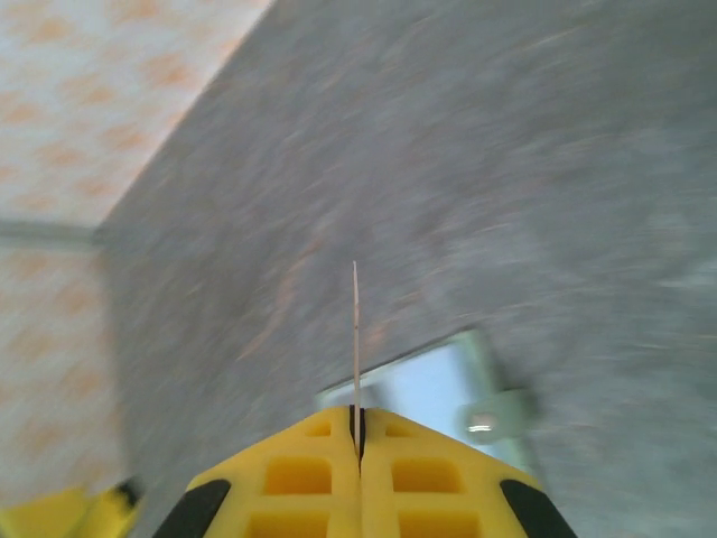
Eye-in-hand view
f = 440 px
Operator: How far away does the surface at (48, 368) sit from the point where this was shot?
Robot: 686 mm
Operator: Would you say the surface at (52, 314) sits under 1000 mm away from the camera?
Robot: yes
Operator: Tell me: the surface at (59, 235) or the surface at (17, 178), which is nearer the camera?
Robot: the surface at (17, 178)
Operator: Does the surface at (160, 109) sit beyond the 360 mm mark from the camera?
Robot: yes
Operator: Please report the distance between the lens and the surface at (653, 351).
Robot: 209 mm
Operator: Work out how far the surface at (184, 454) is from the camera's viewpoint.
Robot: 522 mm
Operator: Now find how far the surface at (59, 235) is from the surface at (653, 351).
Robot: 867 mm
